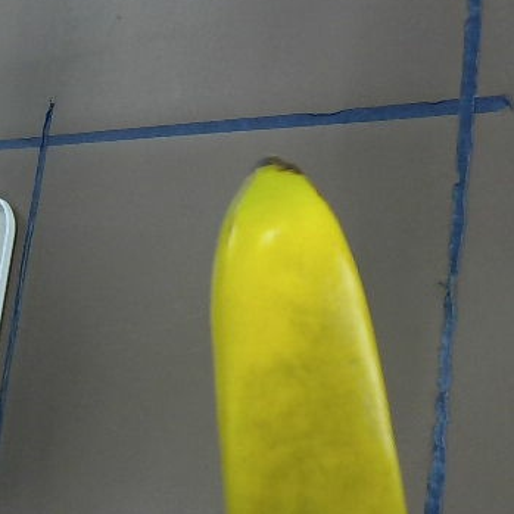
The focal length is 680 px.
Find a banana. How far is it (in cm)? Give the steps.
Pixel: (314, 498)
Edges: (216, 387), (380, 370)
Apparent size = √((380 - 216)² + (387 - 370)²) = 165 px
True size ≈ 3.4 cm
Distance = focal length × true size / apparent size = 680 × 3.4 / 165 = 14.0 cm
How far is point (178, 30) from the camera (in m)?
0.566
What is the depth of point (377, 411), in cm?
13.7
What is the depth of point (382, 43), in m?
0.455
